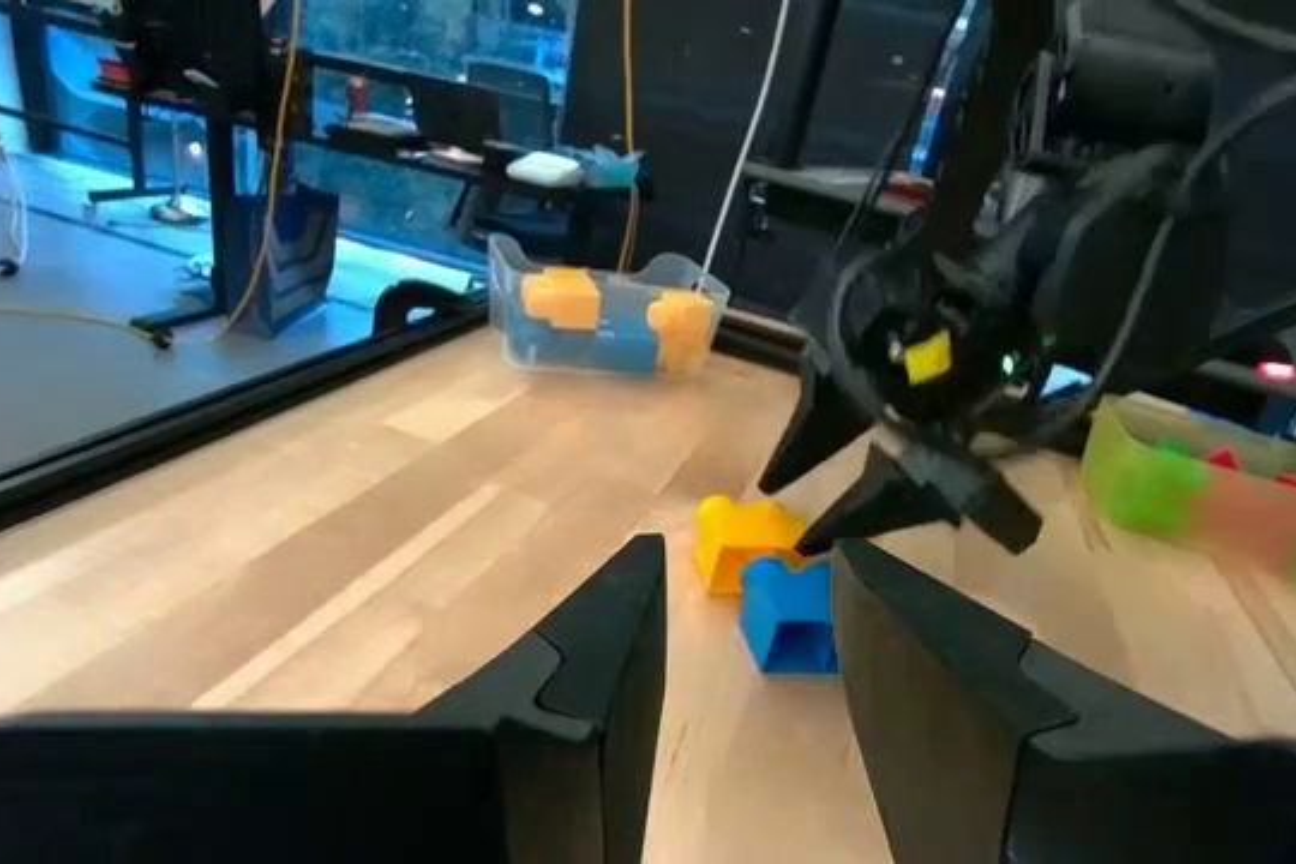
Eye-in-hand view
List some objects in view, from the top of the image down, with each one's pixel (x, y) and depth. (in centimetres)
- computer monitor: [212, 51]; 210.7 cm
- black office chair: [526, 111]; 269.7 cm
- computer monitor: [447, 114]; 232.9 cm
- yellow plastic block: [565, 298]; 61.8 cm
- clear plastic bin: [663, 318]; 65.1 cm
- yellow plastic block: [682, 320]; 65.8 cm
- blue plastic block: [529, 342]; 62.7 cm
- blue plastic block: [632, 351]; 65.6 cm
- yellow plastic block: [925, 361]; 34.4 cm
- blue plastic block: [786, 618]; 35.4 cm

